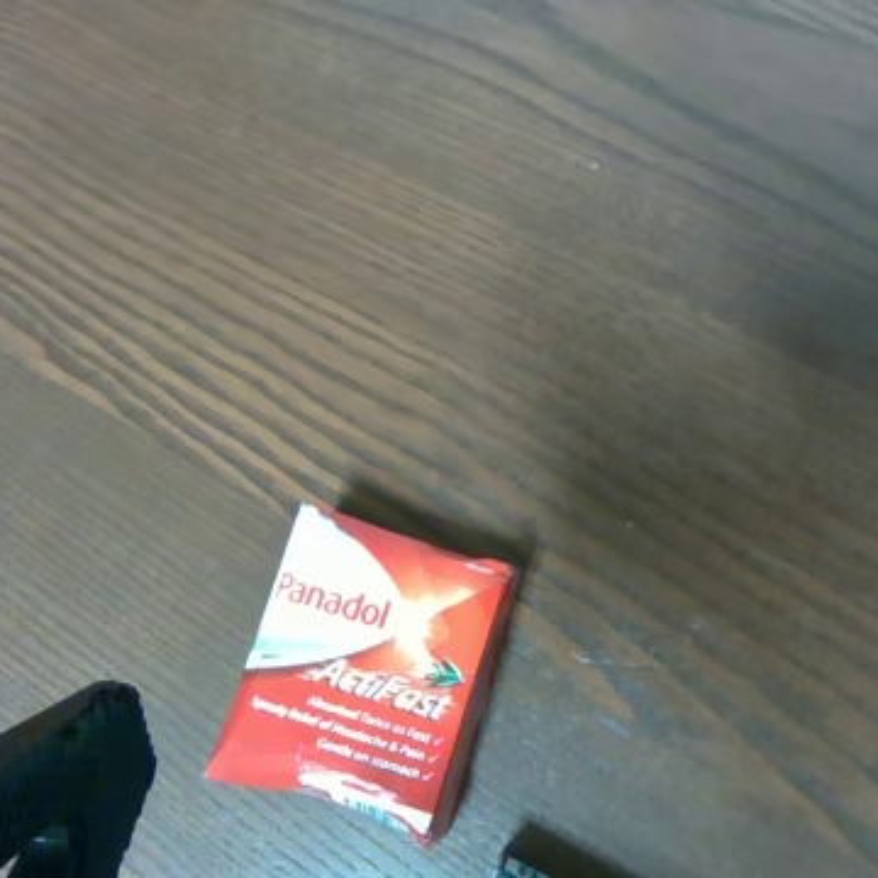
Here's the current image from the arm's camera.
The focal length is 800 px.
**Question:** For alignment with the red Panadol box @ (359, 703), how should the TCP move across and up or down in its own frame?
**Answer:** Left 0.041 m, down 0.096 m

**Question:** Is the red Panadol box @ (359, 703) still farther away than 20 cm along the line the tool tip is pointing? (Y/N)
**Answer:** N

